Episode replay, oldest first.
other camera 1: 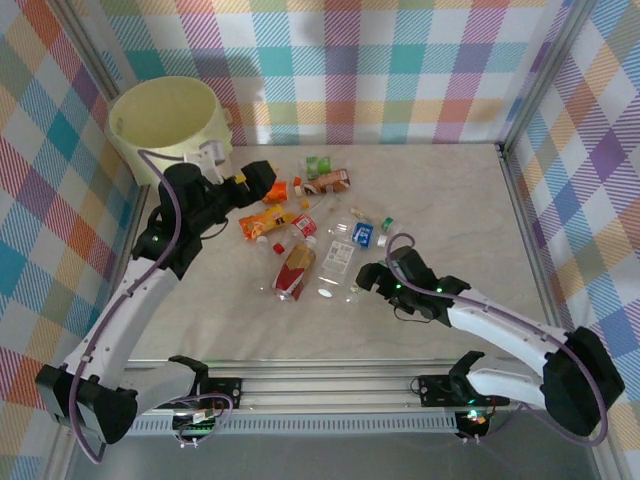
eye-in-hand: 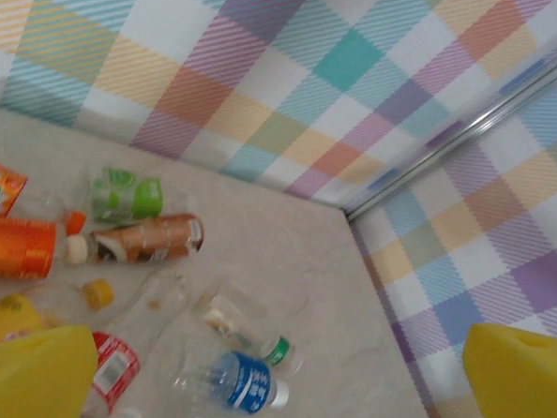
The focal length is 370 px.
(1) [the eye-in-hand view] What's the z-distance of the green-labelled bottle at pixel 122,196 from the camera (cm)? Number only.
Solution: 45.3
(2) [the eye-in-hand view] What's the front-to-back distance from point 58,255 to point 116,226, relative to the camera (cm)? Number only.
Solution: 10.6
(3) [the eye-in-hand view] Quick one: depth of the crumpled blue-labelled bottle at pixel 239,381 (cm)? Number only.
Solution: 41.1
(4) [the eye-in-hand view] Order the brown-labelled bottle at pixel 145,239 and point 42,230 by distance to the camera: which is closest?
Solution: point 42,230
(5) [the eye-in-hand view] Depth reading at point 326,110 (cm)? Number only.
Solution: 65.4
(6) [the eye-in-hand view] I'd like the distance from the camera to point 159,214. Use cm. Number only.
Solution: 49.0
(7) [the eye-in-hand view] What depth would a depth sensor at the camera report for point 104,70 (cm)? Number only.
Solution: 47.6
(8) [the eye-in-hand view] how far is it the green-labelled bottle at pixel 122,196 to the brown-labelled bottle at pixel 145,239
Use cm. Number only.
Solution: 6.2
